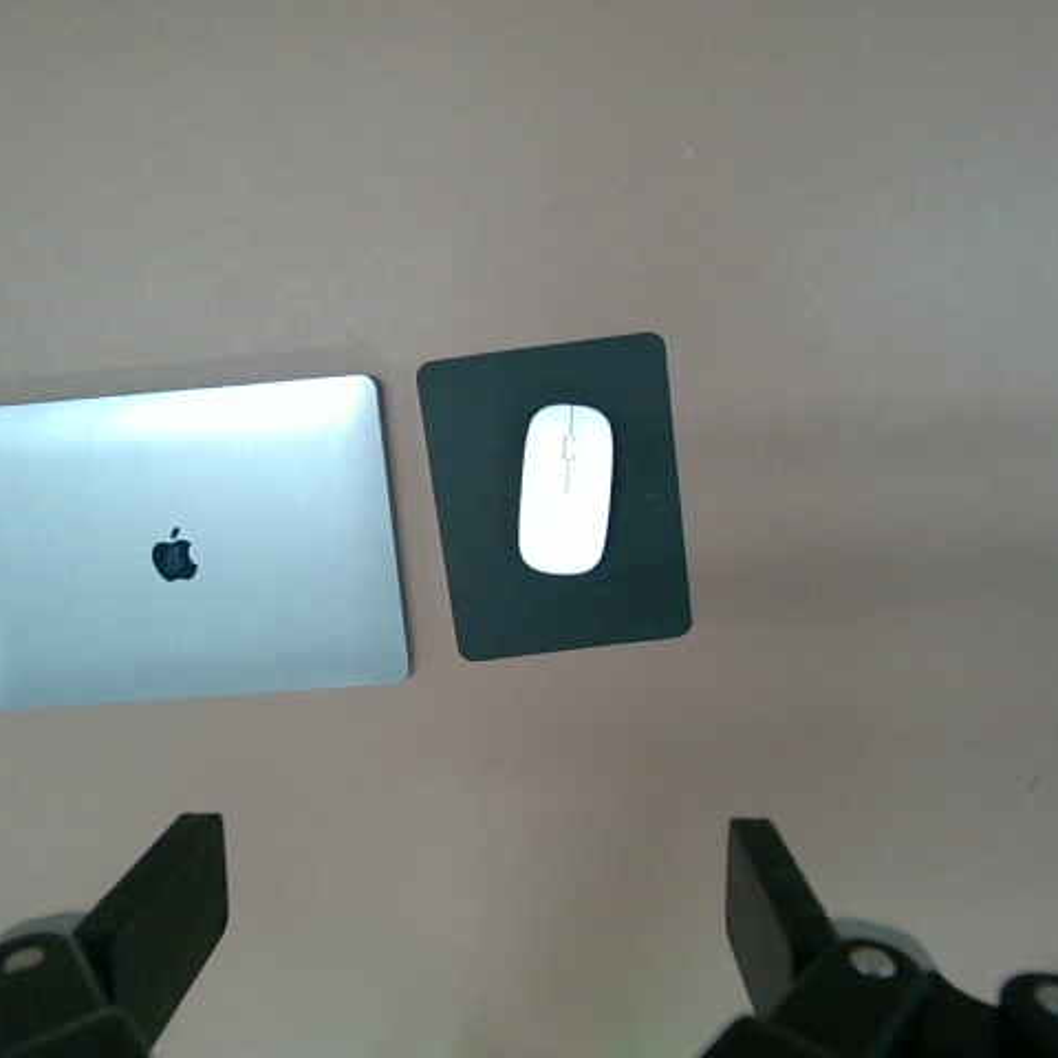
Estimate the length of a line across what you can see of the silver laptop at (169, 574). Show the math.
Physical size ≈ 21.2 cm
Endpoints: (153, 395), (180, 698)
Apparent size = √((180 − 153)² + (698 − 395)²) = 304 px
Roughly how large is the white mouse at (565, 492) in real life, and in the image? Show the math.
Physical size ≈ 11.0 cm
Endpoints: (559, 574), (572, 405)
Apparent size = √((572 − 559)² + (574 − 405)²) = 169 px
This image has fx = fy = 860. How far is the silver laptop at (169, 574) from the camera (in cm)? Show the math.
Distance = focal length × physical size ÷ apparent size = 860 × 21.2 ÷ 304 = 60.0 cm
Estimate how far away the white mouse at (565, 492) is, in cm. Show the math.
Distance = focal length × physical size ÷ apparent size = 860 × 11.0 ÷ 169 = 56.0 cm
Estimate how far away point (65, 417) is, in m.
0.563
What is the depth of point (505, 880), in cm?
63.8
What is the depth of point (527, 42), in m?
0.521
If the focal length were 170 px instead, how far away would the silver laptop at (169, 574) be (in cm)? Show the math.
Distance = focal length × physical size ÷ apparent size = 170 × 21.2 ÷ 304 = 11.9 cm
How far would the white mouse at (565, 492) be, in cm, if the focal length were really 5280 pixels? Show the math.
Distance = focal length × physical size ÷ apparent size = 5280 × 11.0 ÷ 169 = 343.7 cm
